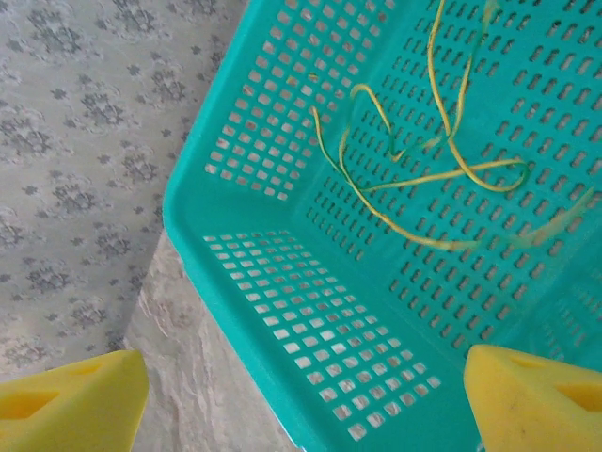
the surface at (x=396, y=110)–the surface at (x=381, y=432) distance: 8.3 inches
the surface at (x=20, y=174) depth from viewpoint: 16.2 inches
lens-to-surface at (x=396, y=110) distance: 10.7 inches
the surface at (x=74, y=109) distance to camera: 16.5 inches
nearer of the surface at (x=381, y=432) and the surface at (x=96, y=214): the surface at (x=381, y=432)
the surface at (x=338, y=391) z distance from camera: 7.1 inches
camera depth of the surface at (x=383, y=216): 10.3 inches
